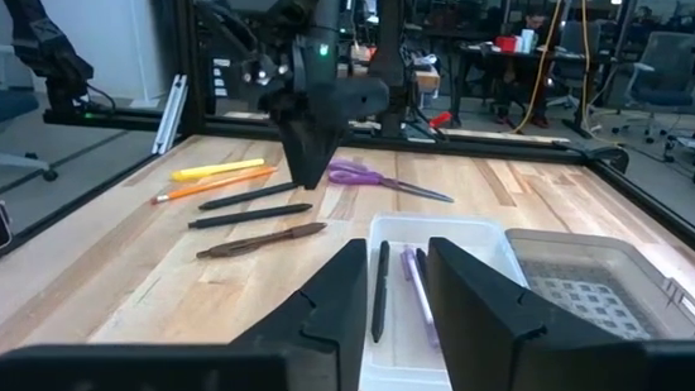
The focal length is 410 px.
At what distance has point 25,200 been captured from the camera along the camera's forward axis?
1.959 metres

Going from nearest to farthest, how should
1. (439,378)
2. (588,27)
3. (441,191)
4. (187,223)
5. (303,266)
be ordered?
(439,378) → (303,266) → (187,223) → (441,191) → (588,27)

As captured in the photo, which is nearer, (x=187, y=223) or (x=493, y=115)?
(x=187, y=223)

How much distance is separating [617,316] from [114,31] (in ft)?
13.341

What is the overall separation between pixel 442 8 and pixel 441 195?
3.534 m

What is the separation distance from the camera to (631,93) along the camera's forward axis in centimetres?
337.5

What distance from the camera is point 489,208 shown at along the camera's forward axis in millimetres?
530

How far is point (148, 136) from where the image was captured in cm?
74.4

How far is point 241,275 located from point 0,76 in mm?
3555

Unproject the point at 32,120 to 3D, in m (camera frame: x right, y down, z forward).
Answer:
(-2.281, -0.541, 3.065)

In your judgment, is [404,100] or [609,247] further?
[404,100]

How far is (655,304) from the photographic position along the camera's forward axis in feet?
1.124

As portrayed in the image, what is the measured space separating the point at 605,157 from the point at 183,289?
2.263 ft

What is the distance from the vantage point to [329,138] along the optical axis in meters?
0.398

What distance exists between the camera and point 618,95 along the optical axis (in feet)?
11.531

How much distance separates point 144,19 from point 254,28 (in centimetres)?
378.5

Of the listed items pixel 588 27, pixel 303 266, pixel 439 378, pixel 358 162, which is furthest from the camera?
pixel 588 27

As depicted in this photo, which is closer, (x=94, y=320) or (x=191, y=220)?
(x=94, y=320)

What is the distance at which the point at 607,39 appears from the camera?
3471mm

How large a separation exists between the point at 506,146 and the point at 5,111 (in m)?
2.500

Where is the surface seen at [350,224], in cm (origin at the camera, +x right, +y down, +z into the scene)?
(0.4, 3.3, 47.4)

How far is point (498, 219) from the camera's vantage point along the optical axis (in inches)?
19.66

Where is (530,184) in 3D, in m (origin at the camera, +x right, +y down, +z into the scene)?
(0.278, -0.017, 0.612)
